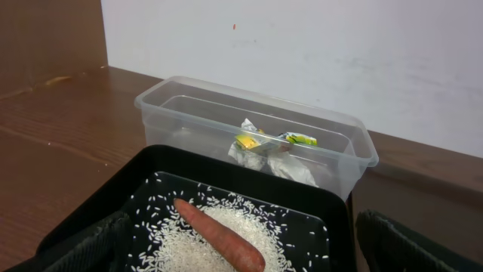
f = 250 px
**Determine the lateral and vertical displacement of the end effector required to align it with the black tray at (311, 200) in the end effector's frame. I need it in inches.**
right by 3.5 inches, down by 5.7 inches

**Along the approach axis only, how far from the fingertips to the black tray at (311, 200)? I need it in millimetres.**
181 millimetres

